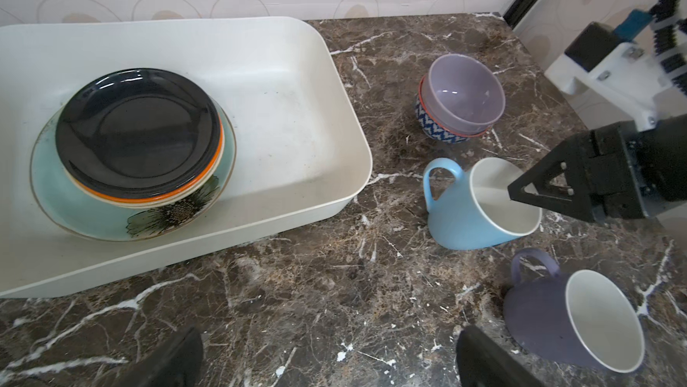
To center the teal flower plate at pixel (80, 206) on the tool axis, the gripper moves 25.2 cm to the left and 4.4 cm down.
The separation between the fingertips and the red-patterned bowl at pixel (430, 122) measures 33.9 cm.
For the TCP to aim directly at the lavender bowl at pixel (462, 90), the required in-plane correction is 21.1 cm to the right and 4.0 cm up.
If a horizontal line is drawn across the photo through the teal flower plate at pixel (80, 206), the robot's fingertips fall below it.
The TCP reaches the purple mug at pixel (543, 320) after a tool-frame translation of 22.9 cm to the right, 14.8 cm down and 12.6 cm forward.
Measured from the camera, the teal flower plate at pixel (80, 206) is 26.7 cm away.
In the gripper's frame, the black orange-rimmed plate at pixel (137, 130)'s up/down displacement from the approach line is 1.7 cm up.
